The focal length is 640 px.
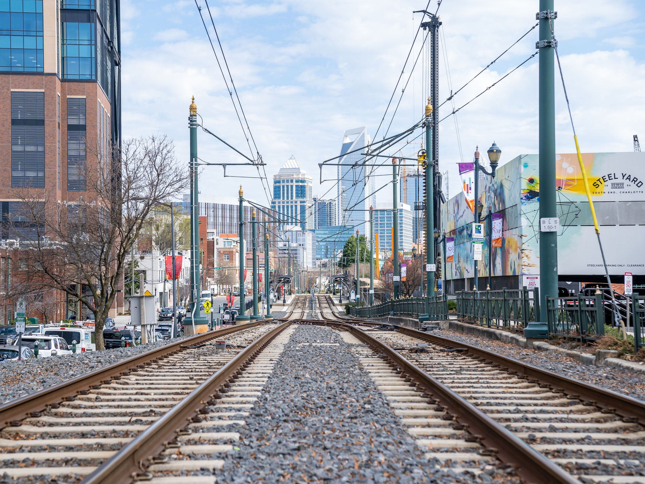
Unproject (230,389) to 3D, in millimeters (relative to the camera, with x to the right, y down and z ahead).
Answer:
(-1304, 2081, 8950)

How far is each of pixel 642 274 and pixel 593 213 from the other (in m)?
39.3

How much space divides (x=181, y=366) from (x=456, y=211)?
60.6 meters

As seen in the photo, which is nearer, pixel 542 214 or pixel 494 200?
pixel 542 214

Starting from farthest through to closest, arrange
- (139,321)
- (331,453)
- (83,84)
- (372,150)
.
(83,84) > (372,150) > (139,321) > (331,453)

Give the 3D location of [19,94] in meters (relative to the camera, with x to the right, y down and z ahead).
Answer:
(-33.21, -16.17, 69.07)

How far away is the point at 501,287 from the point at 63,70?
5396cm

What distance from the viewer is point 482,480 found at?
15.5ft

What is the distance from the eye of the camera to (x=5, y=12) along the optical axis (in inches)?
2692

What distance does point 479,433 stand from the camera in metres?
6.02

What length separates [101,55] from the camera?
75304 millimetres

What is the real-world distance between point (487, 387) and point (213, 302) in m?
58.2

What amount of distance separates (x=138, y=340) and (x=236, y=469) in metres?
38.6

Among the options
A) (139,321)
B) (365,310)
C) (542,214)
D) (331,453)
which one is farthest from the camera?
(365,310)

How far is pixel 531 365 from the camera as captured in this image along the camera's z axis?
1148 centimetres

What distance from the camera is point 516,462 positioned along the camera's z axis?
5.03 meters

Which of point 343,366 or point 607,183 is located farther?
point 607,183

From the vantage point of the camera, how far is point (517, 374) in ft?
33.1

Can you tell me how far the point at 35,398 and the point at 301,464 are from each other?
12.6 ft

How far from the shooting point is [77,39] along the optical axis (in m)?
72.0

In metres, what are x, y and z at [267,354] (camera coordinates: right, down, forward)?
(-1.27, 2.57, 14.54)

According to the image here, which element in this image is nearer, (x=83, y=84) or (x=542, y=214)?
(x=542, y=214)

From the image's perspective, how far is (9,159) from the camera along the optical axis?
69058 mm
